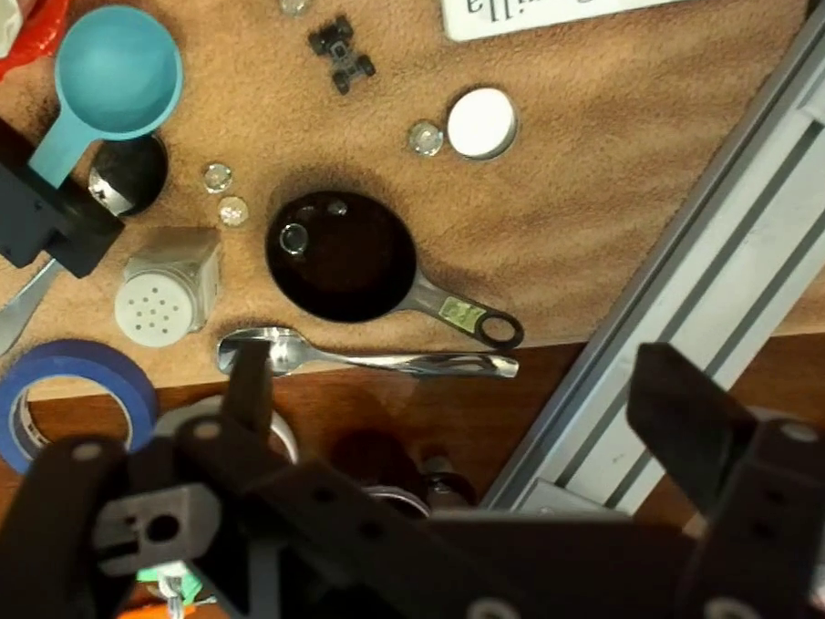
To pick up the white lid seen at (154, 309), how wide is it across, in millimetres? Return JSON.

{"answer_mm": 40}

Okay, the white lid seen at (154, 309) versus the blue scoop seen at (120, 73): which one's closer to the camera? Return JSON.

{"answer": "white lid"}

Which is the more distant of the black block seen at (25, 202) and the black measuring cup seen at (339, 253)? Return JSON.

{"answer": "black measuring cup"}

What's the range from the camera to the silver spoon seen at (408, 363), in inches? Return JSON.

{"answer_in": 18.4}

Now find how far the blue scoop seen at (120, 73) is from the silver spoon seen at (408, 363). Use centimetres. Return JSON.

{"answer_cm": 26.4}

